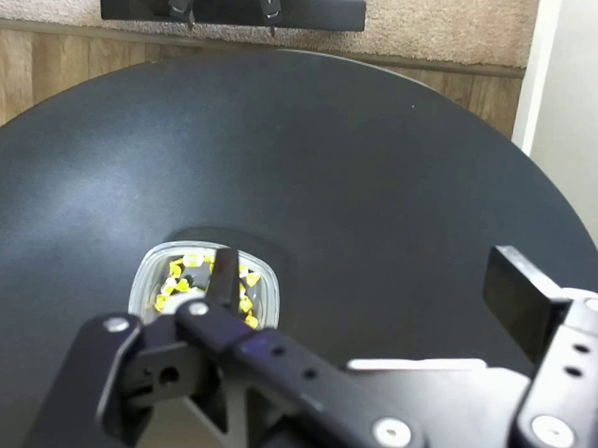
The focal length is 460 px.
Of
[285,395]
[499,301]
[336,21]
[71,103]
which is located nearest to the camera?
[285,395]

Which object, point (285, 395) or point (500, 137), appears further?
point (500, 137)

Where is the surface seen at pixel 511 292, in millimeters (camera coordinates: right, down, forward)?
(66, 22, 147)

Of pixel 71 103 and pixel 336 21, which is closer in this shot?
pixel 71 103

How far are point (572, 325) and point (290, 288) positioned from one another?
0.50 metres

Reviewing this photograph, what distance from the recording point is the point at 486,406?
87mm

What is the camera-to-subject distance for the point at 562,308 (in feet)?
0.41

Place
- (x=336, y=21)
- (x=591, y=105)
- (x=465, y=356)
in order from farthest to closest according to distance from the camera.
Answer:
(x=336, y=21), (x=591, y=105), (x=465, y=356)

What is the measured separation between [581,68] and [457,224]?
93.6 cm

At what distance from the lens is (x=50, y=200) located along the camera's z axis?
56.5cm

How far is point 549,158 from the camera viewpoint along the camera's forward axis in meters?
1.35

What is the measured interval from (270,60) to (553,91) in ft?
3.69

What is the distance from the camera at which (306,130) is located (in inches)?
22.40

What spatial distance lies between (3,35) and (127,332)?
5.402 feet

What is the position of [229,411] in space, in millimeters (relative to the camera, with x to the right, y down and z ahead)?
(-15, 41, 99)

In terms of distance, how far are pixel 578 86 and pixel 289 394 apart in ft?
4.72

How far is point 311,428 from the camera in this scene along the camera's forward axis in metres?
0.08

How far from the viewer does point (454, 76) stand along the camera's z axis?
4.884ft

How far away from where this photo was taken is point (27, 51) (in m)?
1.38

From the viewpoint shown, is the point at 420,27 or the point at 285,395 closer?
the point at 285,395

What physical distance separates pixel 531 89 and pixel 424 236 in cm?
110.7

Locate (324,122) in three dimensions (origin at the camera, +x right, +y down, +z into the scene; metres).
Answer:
(0.031, -0.126, 0.569)

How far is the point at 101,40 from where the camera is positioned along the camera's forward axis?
1.39m
